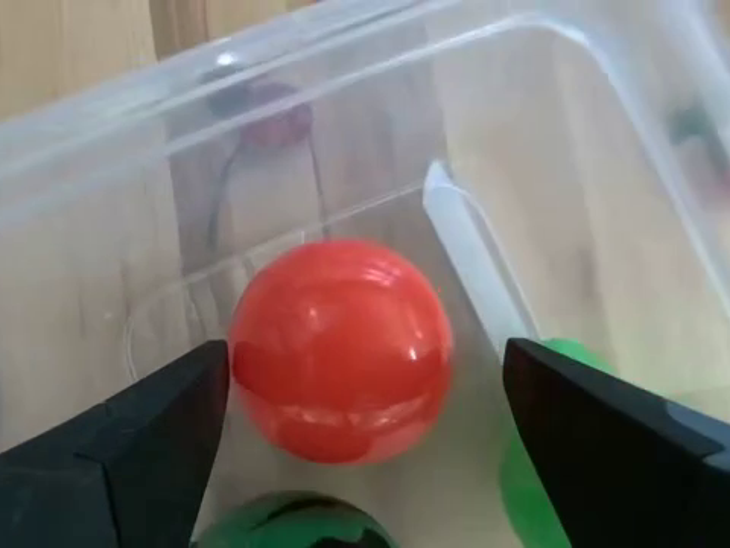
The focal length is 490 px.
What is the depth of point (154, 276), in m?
0.15
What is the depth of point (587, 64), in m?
0.17
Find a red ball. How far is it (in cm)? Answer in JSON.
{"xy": [341, 349], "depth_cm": 10.4}
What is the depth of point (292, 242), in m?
0.15
